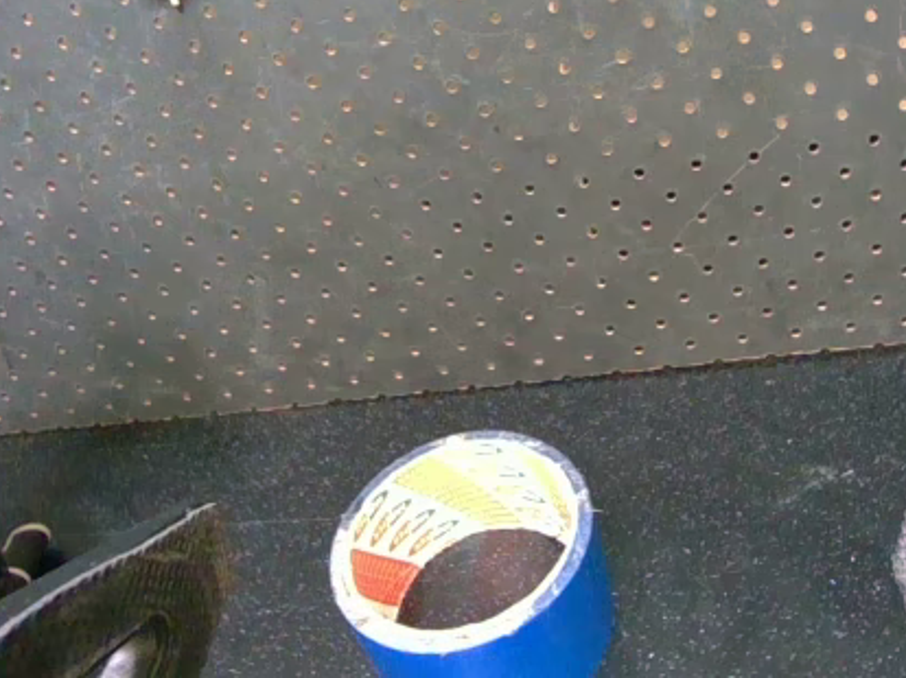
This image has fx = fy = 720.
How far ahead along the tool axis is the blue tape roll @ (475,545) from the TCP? approx. 134 millimeters
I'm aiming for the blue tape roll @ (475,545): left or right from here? left
